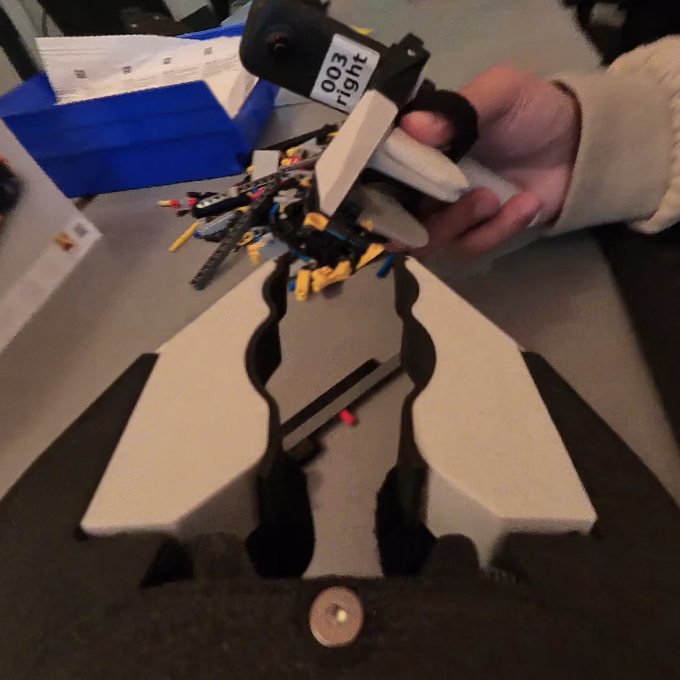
Relative to the camera, the black beam @ (x=333, y=402) sits at a depth of 0.250 m.
In the real scene, the table @ (x=135, y=289) and the black beam @ (x=333, y=402) are separated by 0.219 m, point to point.
The camera is separated from the table @ (x=135, y=289) by 0.372 m.
The range from the camera to the spot at pixel (x=602, y=537) is 0.064 m.
As the crow flies, the spot at pixel (x=477, y=512) to the spot at pixel (x=124, y=454) is 0.055 m.
The distance between the lens and the spot at pixel (x=599, y=326) is 0.257 m.
The spot at pixel (x=477, y=512) lies at roughly 0.067 m from the camera.
The range from the camera to the spot at pixel (x=124, y=454) is 0.075 m.
